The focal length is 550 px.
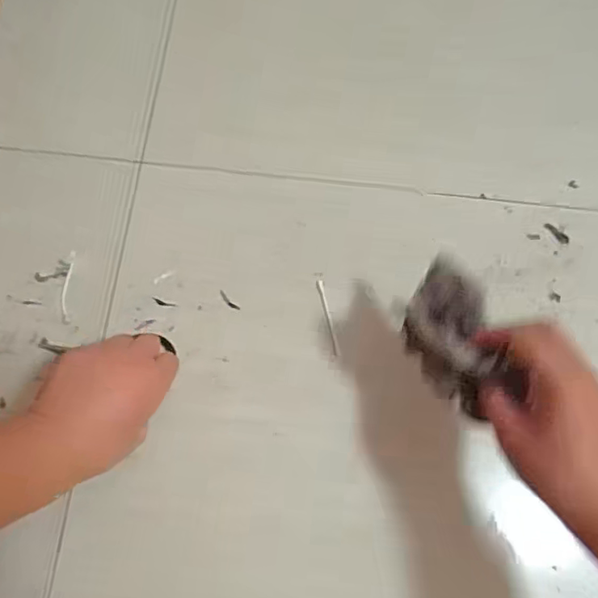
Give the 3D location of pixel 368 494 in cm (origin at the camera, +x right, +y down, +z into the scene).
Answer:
(6.2, 17.4, 48.3)

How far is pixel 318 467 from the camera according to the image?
1.611 feet

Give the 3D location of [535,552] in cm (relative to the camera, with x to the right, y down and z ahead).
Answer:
(19.6, 21.0, 45.1)

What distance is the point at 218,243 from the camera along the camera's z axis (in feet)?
1.71

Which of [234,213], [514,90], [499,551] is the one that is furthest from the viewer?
[514,90]

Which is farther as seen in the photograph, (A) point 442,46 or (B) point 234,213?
(A) point 442,46

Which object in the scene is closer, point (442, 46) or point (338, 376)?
point (338, 376)

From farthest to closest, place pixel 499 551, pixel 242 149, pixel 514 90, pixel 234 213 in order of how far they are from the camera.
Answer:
pixel 242 149, pixel 514 90, pixel 234 213, pixel 499 551

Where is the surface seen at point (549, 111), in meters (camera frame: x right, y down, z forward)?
(0.261, -0.195, 0.568)

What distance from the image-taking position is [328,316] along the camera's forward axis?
1.643 ft

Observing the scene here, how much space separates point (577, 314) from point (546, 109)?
0.728ft

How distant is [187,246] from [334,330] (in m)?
0.16

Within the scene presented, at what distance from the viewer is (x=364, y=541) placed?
0.48 metres

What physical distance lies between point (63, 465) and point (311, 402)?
223 millimetres

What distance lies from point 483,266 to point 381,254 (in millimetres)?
97

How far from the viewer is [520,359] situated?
0.34 metres

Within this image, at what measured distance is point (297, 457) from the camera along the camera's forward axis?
1.617ft

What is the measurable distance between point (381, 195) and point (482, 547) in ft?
1.08

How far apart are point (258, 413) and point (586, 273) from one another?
0.33 meters

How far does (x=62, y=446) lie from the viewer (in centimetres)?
33.6

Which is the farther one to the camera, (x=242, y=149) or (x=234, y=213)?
(x=242, y=149)

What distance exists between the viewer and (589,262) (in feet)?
1.68

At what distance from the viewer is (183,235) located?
52.4 cm
